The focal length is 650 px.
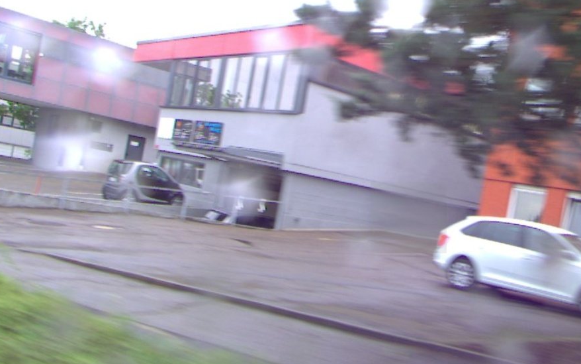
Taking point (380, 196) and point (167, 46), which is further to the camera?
point (167, 46)

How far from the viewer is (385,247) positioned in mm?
18587

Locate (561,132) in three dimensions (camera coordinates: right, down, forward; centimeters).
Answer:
(264, -47, 608)

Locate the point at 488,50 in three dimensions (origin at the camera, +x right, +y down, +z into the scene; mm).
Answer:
(1501, -960, 4846)

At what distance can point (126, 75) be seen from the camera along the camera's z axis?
35830 millimetres

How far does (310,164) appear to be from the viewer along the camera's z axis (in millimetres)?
20925

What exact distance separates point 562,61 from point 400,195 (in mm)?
18964

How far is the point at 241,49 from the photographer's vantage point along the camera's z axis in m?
24.0

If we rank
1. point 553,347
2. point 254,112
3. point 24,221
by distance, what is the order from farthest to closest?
1. point 254,112
2. point 24,221
3. point 553,347

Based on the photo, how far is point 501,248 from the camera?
38.0ft

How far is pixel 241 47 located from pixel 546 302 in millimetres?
15305

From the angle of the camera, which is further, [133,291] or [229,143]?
[229,143]

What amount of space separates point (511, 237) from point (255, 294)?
5.37 metres

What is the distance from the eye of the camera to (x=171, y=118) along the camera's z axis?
2788cm

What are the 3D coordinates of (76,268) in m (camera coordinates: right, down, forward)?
(-2.84, 1.13, 9.31)

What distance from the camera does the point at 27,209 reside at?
16.7m

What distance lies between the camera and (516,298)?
38.9ft

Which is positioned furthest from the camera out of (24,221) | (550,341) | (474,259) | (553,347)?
(24,221)

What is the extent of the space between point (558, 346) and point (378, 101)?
11.6 feet

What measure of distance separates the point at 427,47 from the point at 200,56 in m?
22.1

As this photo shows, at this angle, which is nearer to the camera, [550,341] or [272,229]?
[550,341]

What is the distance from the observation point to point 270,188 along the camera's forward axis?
25899 millimetres

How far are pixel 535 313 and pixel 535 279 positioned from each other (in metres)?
0.60
